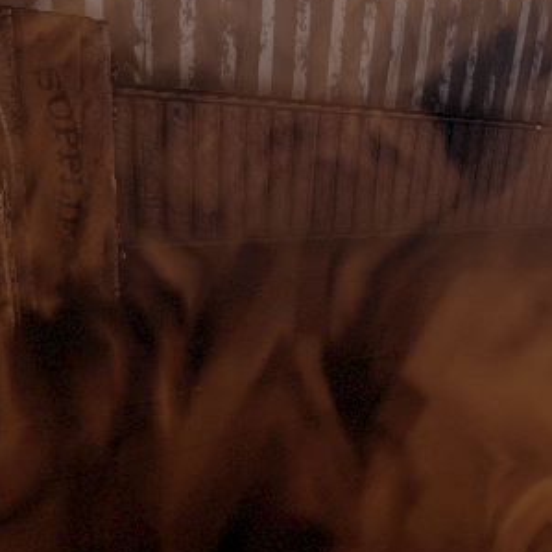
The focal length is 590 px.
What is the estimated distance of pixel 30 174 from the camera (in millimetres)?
2316

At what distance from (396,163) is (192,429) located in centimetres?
275

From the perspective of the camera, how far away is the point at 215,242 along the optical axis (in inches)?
143

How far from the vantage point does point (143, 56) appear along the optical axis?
3.21 meters

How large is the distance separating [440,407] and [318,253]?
1.81 m

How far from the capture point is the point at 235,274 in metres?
3.16

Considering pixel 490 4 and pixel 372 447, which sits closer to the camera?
pixel 372 447

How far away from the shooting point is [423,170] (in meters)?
4.12

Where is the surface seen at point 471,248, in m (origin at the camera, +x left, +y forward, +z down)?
(-1.39, 3.99, -0.19)

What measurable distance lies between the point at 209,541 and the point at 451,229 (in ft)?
11.6

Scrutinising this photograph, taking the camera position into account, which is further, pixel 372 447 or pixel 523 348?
pixel 523 348

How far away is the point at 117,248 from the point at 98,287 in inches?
6.9

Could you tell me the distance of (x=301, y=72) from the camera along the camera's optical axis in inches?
141

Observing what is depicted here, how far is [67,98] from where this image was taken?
228 cm

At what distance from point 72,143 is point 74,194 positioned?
188mm

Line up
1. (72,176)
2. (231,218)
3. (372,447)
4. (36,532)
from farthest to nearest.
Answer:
1. (231,218)
2. (72,176)
3. (372,447)
4. (36,532)

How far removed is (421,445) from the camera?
1715 millimetres

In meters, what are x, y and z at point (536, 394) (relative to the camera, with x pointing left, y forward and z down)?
(-0.96, 2.03, 0.44)

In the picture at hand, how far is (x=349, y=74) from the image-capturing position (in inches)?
146

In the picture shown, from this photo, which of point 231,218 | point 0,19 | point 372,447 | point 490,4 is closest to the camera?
point 372,447

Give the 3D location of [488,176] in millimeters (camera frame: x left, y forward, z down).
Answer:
(-1665, 4396, -773)

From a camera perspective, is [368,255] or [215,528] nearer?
[215,528]

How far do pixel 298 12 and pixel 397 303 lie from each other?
1.80m
